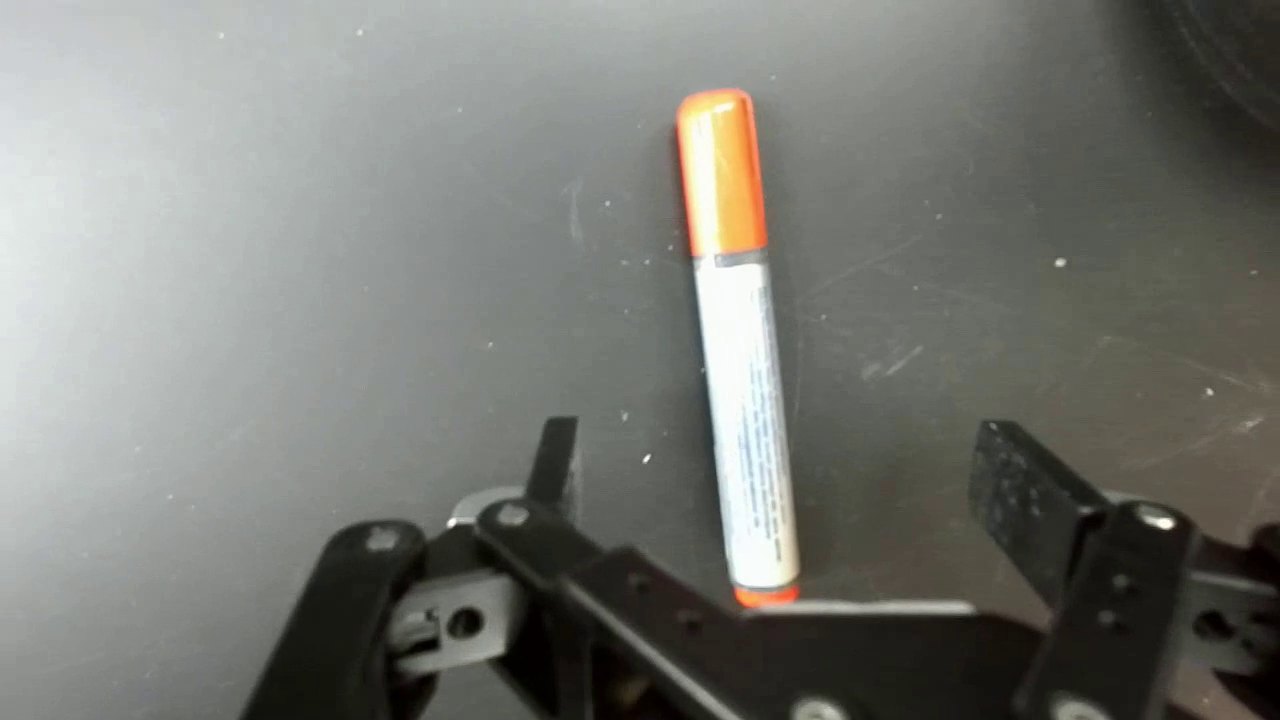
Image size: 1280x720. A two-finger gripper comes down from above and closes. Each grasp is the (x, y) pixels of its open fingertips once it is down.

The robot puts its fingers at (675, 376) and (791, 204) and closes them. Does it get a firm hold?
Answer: No

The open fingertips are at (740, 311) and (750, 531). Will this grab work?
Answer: No

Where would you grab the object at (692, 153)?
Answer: [[662, 373], [815, 350]]

